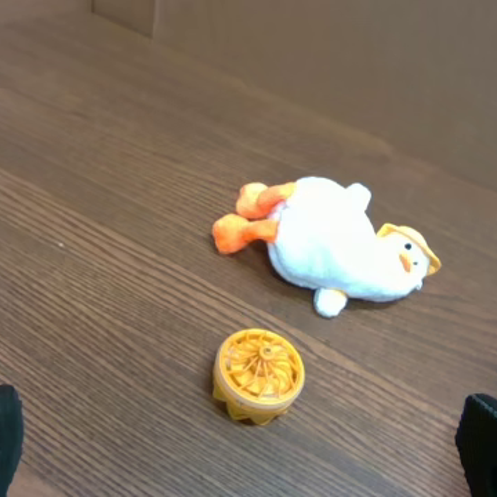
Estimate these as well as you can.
In image pixel coordinates, with x growing rightward, does the white plush duck have a smaller x value than the yellow round toy?
no
If the yellow round toy were exchanged with the white plush duck, would the yellow round toy have to travel rightward in the camera's view?
yes
If the screen darkens row by row starting at the bottom, which of the white plush duck or the yellow round toy goes dark first?
the yellow round toy
